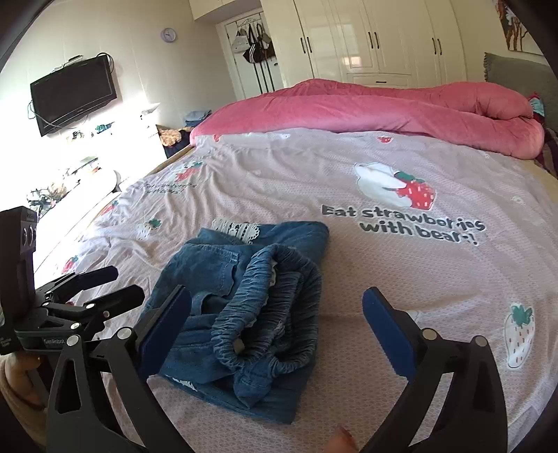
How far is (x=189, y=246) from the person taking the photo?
0.239 metres

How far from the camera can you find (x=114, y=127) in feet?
3.591

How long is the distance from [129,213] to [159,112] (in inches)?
76.72

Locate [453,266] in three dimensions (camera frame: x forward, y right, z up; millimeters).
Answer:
(179, 201, -42)

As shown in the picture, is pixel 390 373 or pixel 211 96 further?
pixel 211 96

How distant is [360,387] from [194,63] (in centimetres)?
320.2

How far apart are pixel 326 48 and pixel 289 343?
275.2 cm

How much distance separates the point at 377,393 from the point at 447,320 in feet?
0.308

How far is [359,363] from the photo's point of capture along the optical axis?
0.457 feet

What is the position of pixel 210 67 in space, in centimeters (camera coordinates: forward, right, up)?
(232.1, -95.8, 233.2)

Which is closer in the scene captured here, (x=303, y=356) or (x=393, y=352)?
(x=393, y=352)

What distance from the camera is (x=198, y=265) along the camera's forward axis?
0.216m

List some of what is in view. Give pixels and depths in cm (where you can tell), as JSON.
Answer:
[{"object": "pants", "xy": [244, 314], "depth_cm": 13.1}, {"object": "wall TV", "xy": [73, 94]}]

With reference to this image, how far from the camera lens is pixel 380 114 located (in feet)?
1.646

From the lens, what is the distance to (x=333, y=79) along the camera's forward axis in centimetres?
201.0

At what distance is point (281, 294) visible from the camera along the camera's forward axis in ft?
0.499

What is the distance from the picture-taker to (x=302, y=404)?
0.123 meters

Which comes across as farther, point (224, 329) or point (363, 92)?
point (363, 92)
